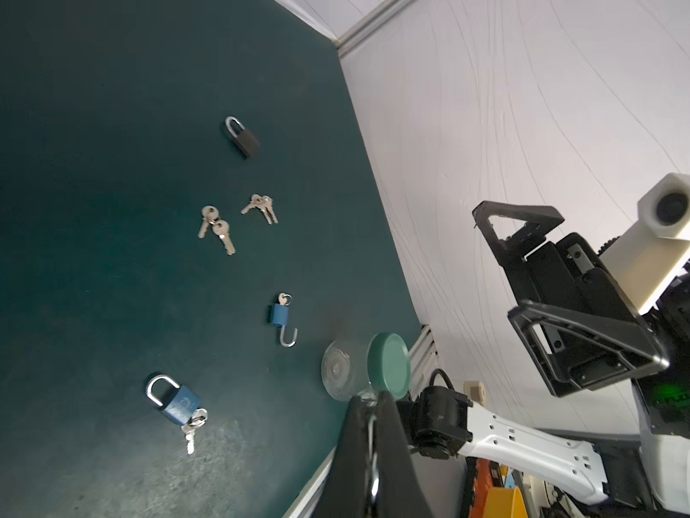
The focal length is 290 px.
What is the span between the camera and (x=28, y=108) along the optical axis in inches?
9.91

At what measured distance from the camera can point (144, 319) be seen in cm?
28.5

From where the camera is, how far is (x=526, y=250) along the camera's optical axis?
0.257 m

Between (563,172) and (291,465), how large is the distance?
0.668 meters

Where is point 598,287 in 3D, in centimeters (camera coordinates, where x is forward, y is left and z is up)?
(19.7, -18.3, -1.9)

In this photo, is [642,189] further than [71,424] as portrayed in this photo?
Yes

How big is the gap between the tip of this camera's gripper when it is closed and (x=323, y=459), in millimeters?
380

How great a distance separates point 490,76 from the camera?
23.13 inches

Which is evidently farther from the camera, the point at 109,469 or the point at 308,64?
the point at 308,64

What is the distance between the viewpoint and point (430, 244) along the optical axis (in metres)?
0.731

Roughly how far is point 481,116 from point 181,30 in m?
0.562

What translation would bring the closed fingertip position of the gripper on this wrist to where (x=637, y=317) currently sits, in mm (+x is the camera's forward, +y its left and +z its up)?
(82, -185, 12)

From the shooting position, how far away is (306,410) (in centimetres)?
40.6

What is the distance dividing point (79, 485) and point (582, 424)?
840mm

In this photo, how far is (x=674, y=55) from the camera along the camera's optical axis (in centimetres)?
43.5

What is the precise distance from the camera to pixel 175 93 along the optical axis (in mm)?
354

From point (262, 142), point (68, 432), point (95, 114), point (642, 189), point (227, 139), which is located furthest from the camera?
point (642, 189)

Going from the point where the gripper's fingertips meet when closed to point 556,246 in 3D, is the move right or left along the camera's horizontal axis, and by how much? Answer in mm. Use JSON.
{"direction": "right", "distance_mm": 185}

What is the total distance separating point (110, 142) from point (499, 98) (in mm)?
664

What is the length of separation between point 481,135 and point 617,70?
241 mm

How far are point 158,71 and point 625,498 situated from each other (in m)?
0.764

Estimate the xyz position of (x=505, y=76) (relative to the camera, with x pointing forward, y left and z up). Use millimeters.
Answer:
(573, -338, 358)

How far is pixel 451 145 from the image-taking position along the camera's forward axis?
2.156ft

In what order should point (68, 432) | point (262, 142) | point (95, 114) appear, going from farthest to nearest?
1. point (262, 142)
2. point (95, 114)
3. point (68, 432)

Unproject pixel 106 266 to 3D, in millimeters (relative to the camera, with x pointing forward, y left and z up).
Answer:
(271, 207, -6)

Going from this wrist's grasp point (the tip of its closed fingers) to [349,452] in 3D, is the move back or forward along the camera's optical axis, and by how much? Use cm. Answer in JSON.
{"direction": "back", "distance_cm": 2.1}

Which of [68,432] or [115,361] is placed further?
[115,361]
